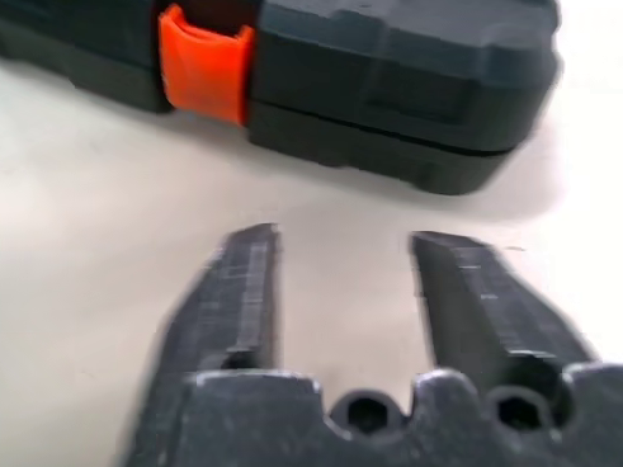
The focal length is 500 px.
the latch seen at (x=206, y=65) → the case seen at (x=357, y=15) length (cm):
5
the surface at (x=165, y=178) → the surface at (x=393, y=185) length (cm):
9
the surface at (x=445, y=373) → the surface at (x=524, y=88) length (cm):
13
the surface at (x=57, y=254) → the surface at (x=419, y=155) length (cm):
13
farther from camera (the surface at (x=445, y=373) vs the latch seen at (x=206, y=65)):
latch seen at (x=206, y=65)
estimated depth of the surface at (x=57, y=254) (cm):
16
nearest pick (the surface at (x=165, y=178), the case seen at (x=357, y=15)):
case seen at (x=357, y=15)
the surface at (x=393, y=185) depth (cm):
19
